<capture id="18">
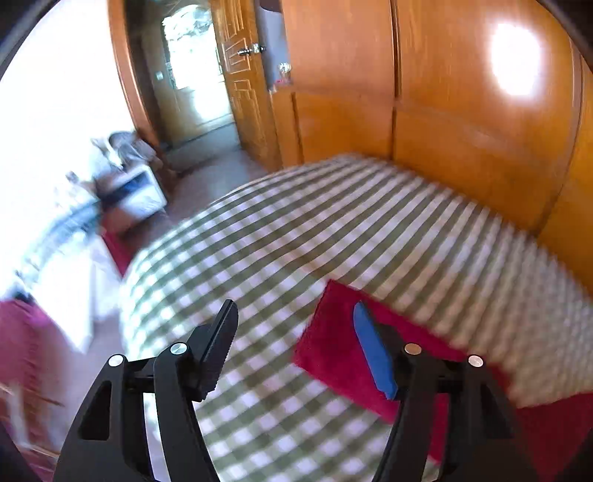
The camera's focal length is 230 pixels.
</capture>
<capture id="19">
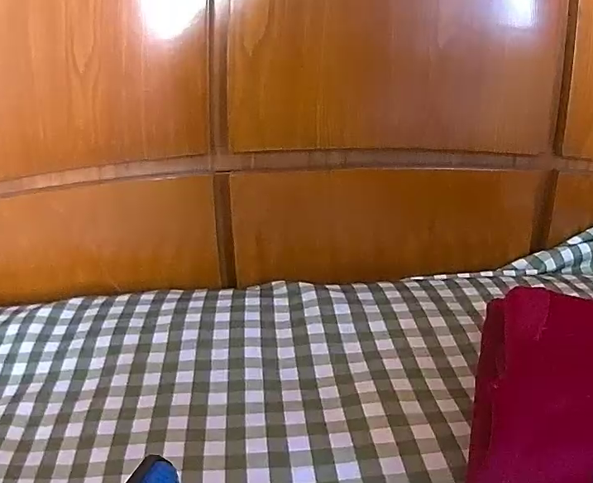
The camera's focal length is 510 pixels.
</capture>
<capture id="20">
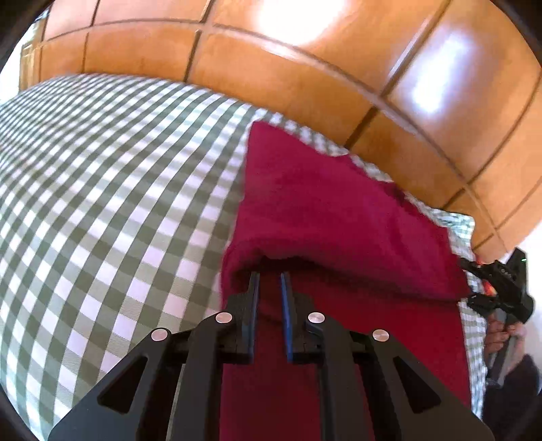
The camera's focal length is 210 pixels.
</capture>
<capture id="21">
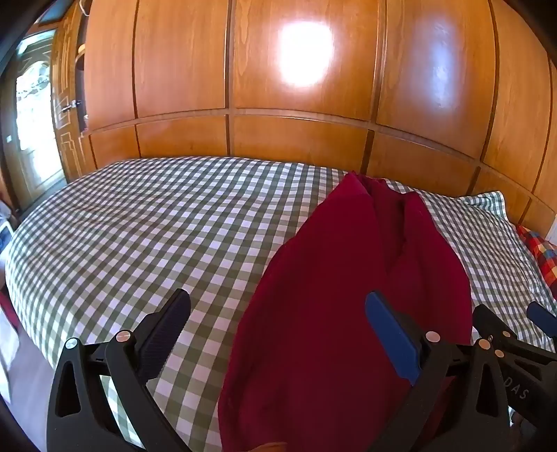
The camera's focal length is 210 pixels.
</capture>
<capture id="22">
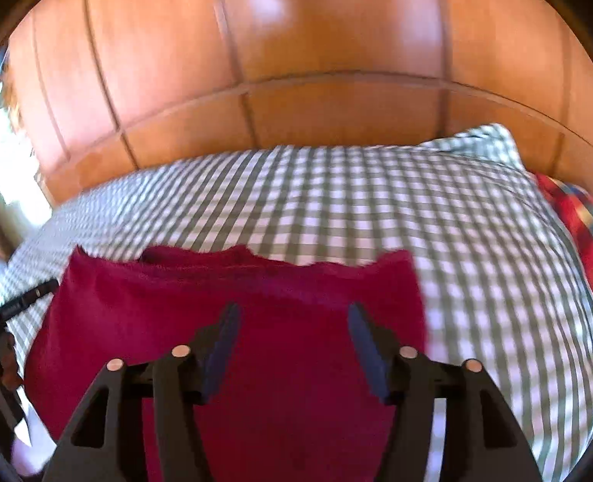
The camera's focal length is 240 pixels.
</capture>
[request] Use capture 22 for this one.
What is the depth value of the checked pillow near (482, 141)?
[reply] Estimated at 0.371 m.
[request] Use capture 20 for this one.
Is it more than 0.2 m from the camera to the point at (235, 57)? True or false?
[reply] True
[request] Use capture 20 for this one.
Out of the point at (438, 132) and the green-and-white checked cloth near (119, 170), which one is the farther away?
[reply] Looks like the point at (438, 132).
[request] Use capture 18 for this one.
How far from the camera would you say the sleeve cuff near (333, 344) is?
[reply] The depth is 0.229 m.
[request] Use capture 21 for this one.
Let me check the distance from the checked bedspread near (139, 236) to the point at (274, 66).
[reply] Roughly 0.532 m in a straight line.
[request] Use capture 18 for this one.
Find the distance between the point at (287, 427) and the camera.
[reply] It's about 0.171 m away.
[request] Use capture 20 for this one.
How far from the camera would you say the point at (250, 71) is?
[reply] Close to 0.354 m.
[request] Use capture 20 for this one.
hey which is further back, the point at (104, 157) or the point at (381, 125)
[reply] The point at (381, 125) is the farther one.
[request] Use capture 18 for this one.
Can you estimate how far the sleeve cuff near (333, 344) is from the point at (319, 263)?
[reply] roughly 0.119 m
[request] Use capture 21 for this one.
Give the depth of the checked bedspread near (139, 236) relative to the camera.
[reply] Approximately 0.312 m.
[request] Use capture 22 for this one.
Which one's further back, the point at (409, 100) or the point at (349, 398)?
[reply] It would be the point at (409, 100).
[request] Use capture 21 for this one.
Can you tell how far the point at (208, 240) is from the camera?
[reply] Roughly 0.315 m.
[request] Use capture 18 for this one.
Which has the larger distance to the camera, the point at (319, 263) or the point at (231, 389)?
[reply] The point at (319, 263) is further.
